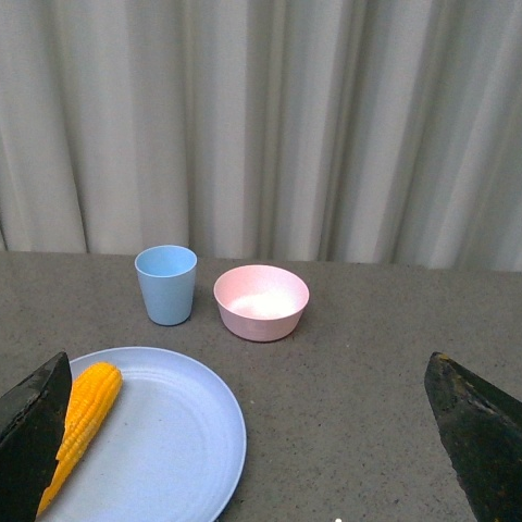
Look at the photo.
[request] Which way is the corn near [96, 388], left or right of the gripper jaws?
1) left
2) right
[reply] 1)
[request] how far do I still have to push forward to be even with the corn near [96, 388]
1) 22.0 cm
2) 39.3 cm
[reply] 1)
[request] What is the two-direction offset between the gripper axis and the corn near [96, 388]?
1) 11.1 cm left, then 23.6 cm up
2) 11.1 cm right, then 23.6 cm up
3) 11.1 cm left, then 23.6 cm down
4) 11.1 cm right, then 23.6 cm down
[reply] 3)
